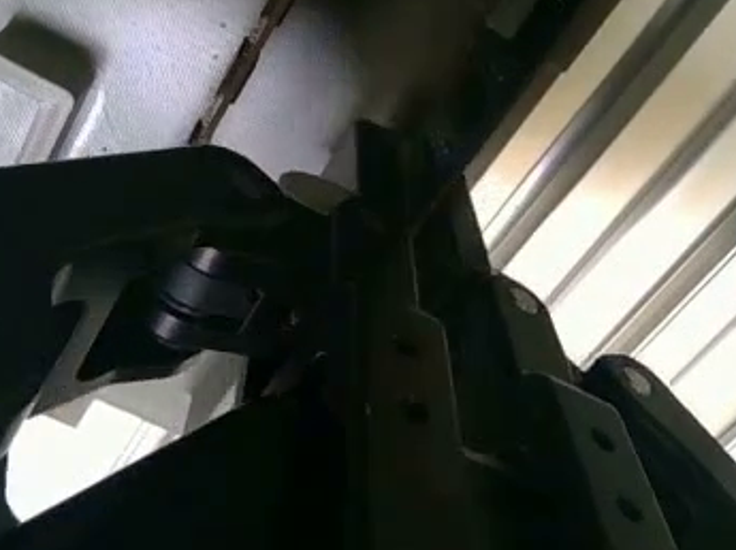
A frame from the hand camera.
* **farthest of the surface at (156, 401) and the surface at (728, 33):** The surface at (156, 401)
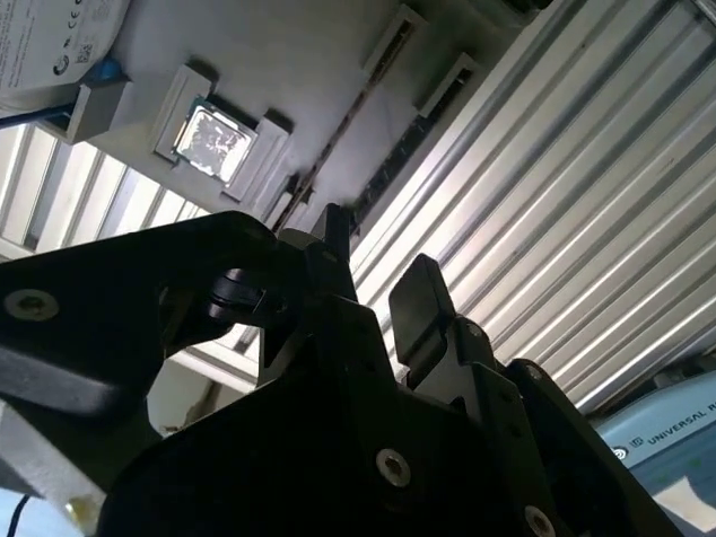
* **farthest of the surface at (386, 85) and the surface at (92, 217):** The surface at (92, 217)
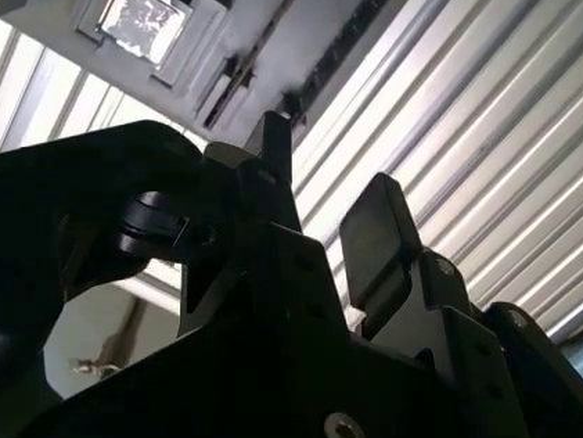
* **farthest of the surface at (285, 330) and the surface at (294, 122):** The surface at (294, 122)
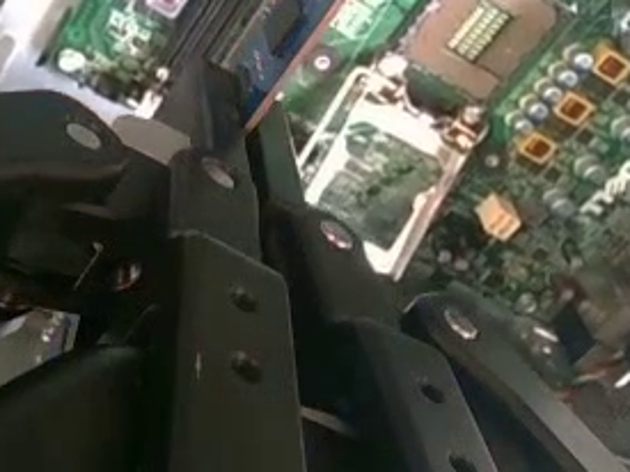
* **farthest of the surface at (482, 99) and the surface at (3, 106):** The surface at (482, 99)
